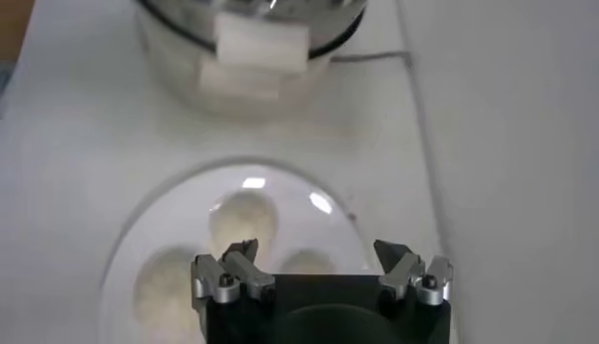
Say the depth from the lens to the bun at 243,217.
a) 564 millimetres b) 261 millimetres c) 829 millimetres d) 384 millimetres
d
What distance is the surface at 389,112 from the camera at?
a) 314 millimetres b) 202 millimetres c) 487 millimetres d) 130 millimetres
c
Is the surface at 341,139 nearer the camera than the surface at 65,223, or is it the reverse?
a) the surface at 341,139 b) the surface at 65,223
b
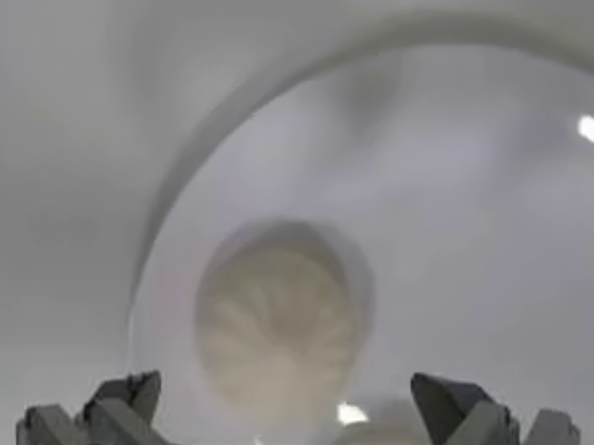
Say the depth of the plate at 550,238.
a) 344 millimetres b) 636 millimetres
a
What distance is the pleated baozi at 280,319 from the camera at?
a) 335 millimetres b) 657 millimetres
a
